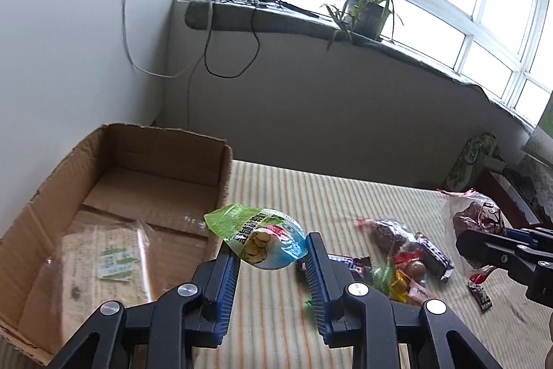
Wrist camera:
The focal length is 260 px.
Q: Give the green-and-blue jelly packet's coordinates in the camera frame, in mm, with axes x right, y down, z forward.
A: (-2, 27, 107)
